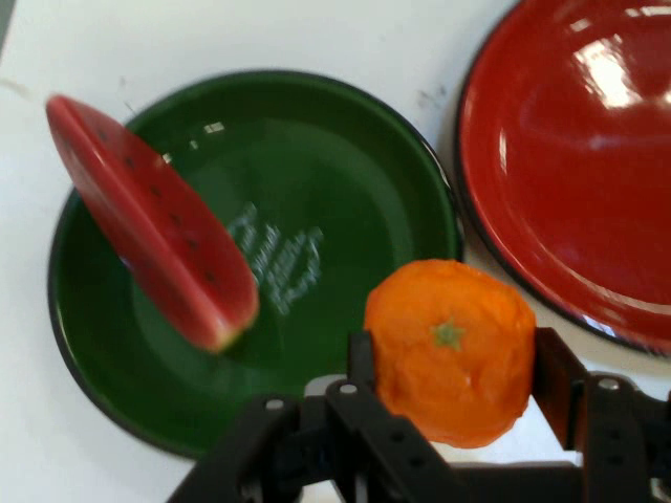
[INFO] the red watermelon slice @ x=152, y=220 grip opening (centimeters): 5
[INFO] point-to-point distance the red watermelon slice @ x=152, y=220–the green plate @ x=346, y=188 (centimeters): 12
[INFO] depth order the green plate @ x=346, y=188 vs the red watermelon slice @ x=152, y=220 - farther: green plate
[INFO] camera-to-empty red plate @ x=587, y=158 distance (centimeters): 35
[INFO] the red watermelon slice @ x=152, y=220 longest visible dimension (centimeters): 15
